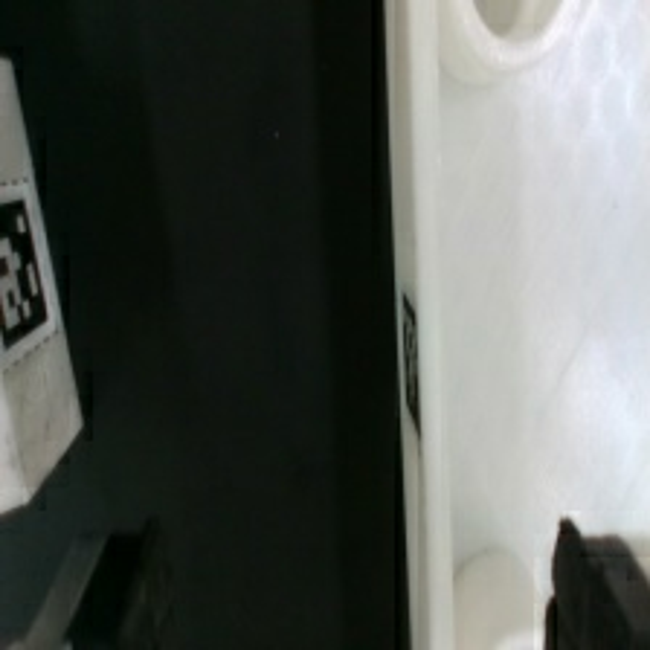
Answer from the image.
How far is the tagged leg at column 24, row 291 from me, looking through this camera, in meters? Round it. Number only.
0.12

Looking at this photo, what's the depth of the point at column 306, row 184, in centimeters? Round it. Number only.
13

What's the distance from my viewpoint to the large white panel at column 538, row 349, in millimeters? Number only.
142

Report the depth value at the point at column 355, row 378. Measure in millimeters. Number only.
142

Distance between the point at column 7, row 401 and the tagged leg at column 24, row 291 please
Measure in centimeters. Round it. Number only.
2

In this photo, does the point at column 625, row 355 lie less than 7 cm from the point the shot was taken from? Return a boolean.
False

